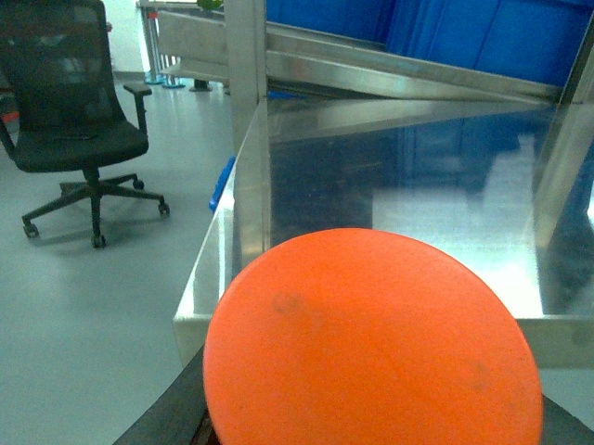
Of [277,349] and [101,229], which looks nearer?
[277,349]

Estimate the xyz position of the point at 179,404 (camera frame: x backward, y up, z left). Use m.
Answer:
(-0.067, -0.031, 0.022)

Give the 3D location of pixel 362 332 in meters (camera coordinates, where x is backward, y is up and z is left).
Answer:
(-0.063, -0.017, -0.010)

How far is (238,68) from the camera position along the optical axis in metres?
0.65

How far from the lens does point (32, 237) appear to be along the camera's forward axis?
5.586 feet

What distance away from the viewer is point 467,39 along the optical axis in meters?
0.72

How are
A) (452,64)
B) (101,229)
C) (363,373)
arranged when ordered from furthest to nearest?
(101,229) → (452,64) → (363,373)

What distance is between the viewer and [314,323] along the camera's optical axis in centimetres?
6.4

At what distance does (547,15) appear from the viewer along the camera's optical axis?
0.69 m

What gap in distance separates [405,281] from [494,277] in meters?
0.20

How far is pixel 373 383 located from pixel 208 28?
0.73m

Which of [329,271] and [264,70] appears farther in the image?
[264,70]

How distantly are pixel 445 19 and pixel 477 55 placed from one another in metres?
0.10

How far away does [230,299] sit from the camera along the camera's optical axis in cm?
6.9

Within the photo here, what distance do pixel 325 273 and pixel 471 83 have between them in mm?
776

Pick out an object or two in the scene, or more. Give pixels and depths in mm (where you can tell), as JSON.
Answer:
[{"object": "black office chair", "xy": [79, 121]}, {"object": "orange round-topped capacitor", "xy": [371, 344], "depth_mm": 62}]

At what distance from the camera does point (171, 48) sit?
66.9 centimetres

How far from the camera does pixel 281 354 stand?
62mm
